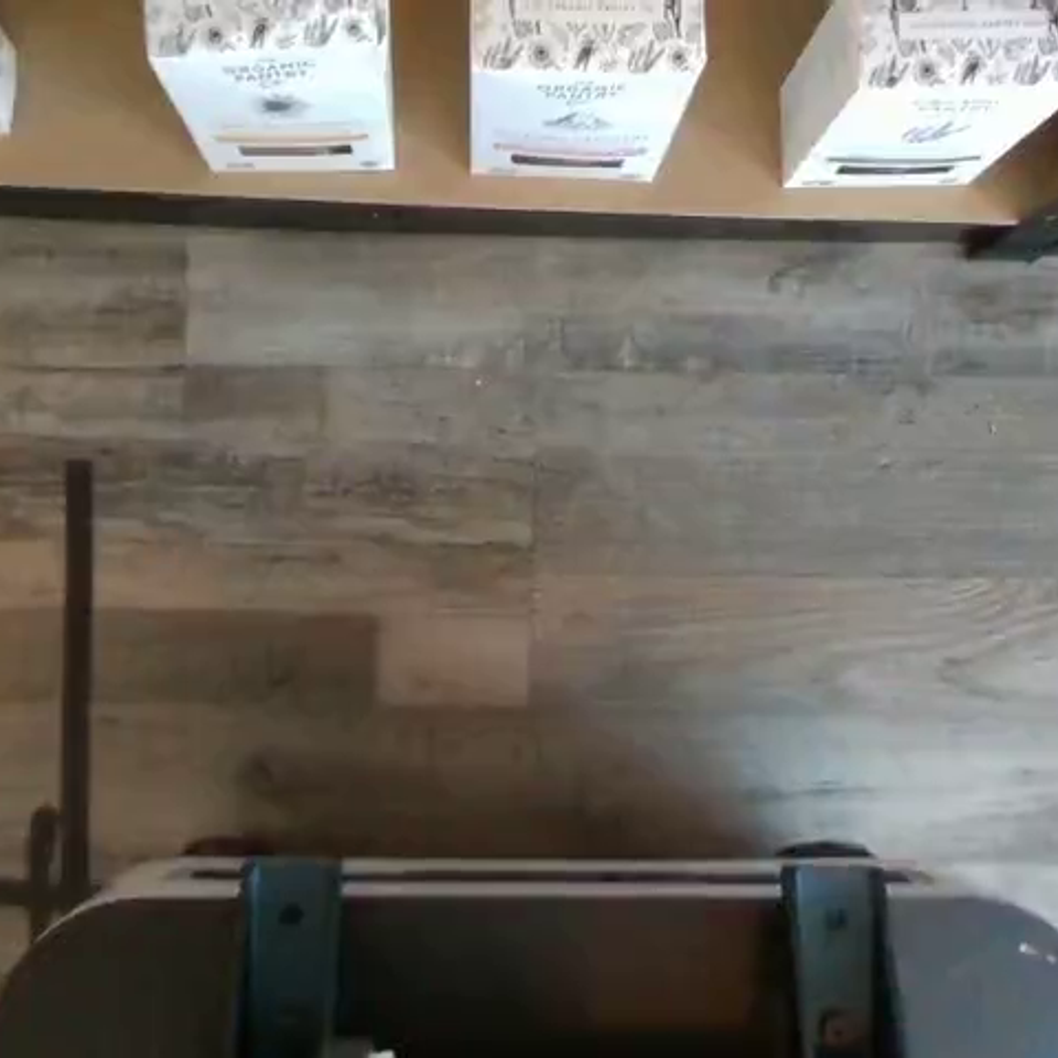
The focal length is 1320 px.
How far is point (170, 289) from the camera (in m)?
0.94
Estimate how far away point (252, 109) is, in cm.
75.9
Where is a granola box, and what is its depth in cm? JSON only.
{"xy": [276, 82], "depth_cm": 72.6}
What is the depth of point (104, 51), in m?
0.87
